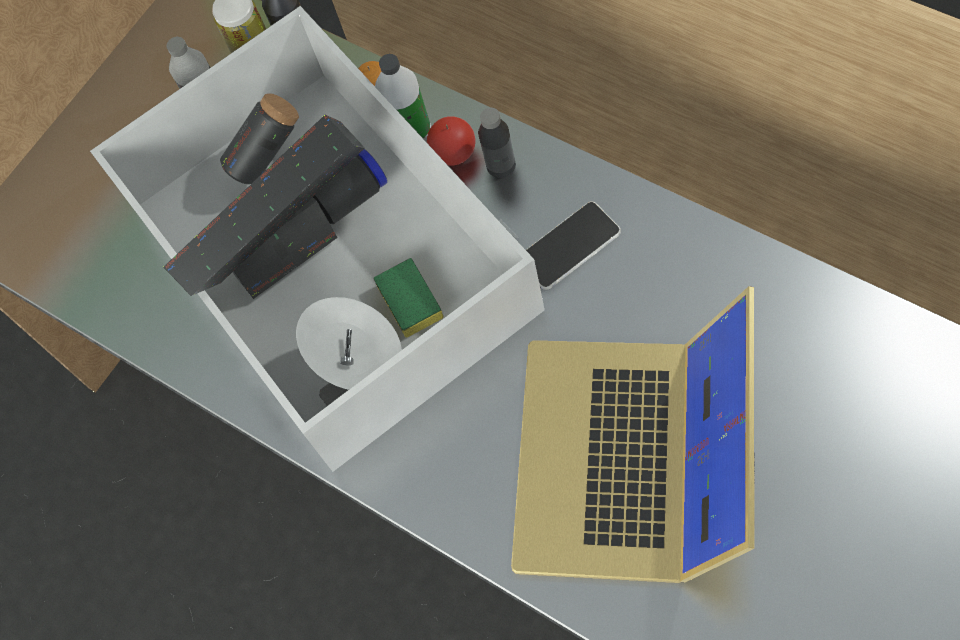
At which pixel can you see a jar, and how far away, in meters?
[351,187], 2.013 meters

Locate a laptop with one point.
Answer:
(638,455)

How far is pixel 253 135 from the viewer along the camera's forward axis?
6.589 ft

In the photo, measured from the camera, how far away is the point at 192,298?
6.716 ft

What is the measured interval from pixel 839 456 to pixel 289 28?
3.504 feet

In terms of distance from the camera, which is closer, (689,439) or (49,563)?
(689,439)

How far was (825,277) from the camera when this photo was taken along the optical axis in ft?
6.29

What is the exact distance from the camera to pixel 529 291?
73.68 inches

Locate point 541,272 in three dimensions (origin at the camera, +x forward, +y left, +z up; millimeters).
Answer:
(1974, -94, 73)

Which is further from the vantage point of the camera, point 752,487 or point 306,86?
point 306,86

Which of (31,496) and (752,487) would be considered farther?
(31,496)

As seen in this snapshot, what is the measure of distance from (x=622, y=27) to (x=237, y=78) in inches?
27.30

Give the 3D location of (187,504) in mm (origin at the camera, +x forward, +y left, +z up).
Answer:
(2585, 587, -370)

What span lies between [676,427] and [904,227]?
75.2 centimetres

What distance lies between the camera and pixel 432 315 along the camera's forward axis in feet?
6.38

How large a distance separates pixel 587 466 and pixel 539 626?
0.67 metres

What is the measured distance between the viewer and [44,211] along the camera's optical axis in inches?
84.80

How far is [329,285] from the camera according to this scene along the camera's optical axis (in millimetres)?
2020

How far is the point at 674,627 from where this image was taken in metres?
1.74
